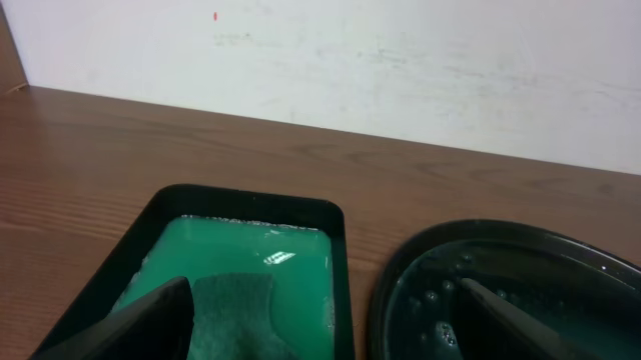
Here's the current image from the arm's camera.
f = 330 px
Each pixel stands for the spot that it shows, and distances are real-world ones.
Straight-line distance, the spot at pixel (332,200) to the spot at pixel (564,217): 340 millimetres.
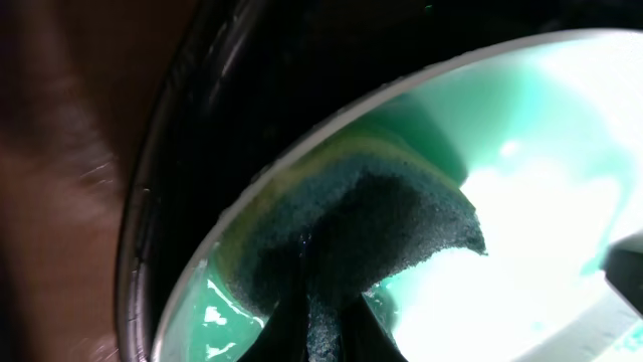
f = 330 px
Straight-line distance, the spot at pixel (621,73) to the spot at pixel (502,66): 39 millimetres.
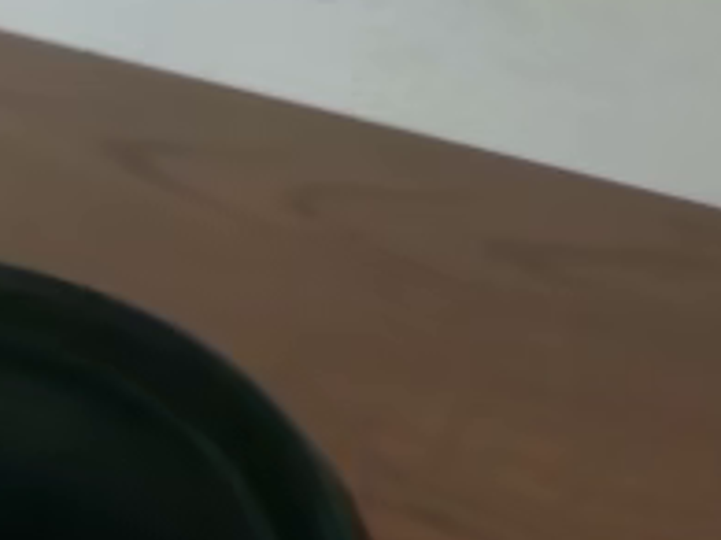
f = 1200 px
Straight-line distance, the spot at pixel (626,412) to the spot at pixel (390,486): 100 millimetres.
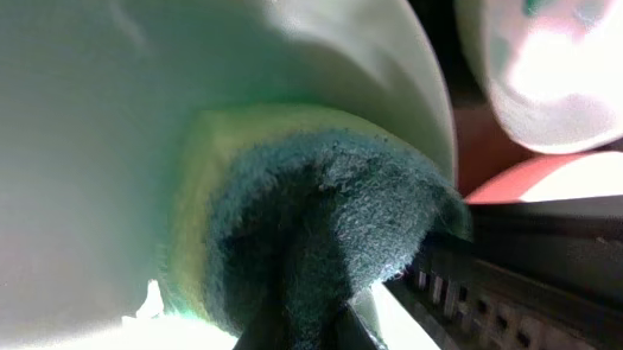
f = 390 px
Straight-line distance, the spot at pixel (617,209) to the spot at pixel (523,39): 57 millimetres.
